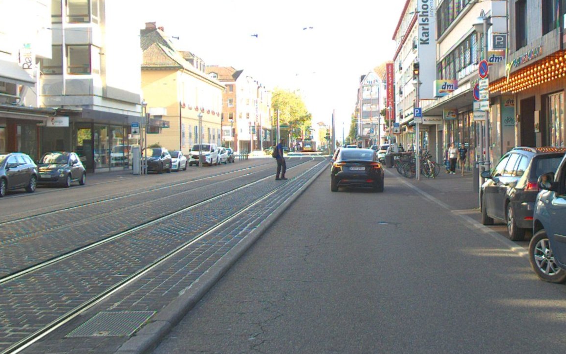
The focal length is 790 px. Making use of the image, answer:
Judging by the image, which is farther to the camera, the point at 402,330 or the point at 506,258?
the point at 506,258

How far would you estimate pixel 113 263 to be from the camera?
10.5 meters

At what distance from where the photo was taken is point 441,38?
53174 mm

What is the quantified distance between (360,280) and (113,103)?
165ft

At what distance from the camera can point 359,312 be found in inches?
291

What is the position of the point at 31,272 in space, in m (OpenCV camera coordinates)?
(-3.03, 1.09, 9.97)

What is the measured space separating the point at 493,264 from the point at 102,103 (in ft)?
156

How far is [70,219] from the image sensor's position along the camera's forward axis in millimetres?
17336

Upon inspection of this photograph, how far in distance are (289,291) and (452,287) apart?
182cm

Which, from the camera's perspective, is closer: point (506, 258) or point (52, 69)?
point (506, 258)

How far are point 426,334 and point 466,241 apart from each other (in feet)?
21.2

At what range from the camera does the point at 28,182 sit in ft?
105

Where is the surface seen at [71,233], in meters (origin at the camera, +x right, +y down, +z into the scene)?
(-3.66, 0.93, 14.24)

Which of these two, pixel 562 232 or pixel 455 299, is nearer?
pixel 455 299

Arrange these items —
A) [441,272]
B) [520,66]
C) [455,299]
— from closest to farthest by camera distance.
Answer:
[455,299], [441,272], [520,66]

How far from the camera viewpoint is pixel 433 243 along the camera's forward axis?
12.5m

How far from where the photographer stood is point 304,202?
70.8ft

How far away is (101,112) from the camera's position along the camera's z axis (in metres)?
48.5

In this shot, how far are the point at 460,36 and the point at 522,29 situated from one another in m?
16.7

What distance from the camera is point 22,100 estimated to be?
45136mm

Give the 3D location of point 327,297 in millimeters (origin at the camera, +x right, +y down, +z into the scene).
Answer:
(458, 1171, 8085)

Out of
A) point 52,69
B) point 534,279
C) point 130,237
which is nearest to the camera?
point 534,279

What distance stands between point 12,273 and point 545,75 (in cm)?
1765
